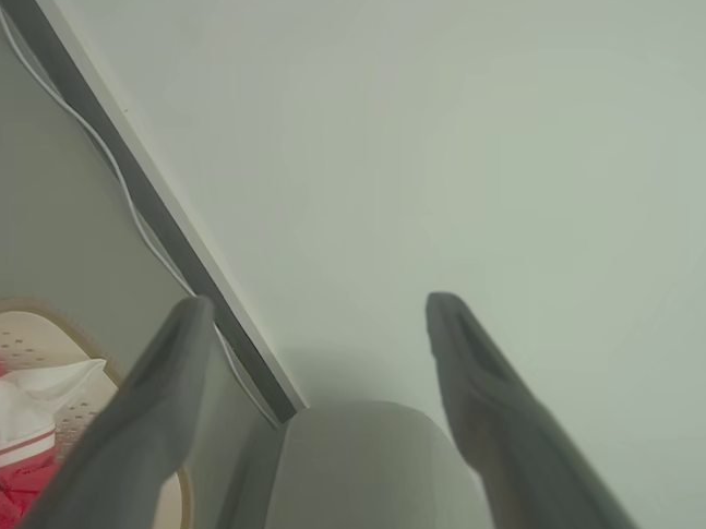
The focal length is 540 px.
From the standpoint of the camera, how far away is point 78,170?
68.4 centimetres

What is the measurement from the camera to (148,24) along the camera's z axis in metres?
0.64

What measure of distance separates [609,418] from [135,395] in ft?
3.12

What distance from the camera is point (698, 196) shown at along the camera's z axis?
66.3 cm

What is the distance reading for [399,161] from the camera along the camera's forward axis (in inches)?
27.37

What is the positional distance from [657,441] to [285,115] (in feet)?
2.58

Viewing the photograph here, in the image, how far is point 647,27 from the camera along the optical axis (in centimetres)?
56.5

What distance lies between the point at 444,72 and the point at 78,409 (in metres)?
0.52

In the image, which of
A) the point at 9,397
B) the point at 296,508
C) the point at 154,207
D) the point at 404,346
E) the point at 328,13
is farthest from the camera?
the point at 404,346

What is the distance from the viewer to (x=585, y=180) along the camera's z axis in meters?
0.67

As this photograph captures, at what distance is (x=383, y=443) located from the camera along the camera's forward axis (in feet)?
2.40

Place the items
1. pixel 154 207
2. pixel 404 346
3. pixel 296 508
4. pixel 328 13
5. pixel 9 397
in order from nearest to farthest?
pixel 9 397, pixel 328 13, pixel 296 508, pixel 154 207, pixel 404 346

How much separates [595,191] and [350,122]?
319 millimetres

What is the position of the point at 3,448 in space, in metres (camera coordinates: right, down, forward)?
(-0.274, 0.145, 0.411)

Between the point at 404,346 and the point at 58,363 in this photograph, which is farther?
the point at 404,346

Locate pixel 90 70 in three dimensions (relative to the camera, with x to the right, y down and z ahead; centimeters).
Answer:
(-34.5, -25.5, 67.0)

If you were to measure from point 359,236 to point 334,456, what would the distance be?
0.30 metres

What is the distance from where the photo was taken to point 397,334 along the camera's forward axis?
87.0cm

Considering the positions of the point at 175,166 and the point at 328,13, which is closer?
the point at 328,13

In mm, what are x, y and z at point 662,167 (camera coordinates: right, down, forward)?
(371, -117, 650)

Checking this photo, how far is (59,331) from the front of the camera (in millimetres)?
428

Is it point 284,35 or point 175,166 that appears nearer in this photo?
point 284,35

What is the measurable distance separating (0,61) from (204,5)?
0.26m
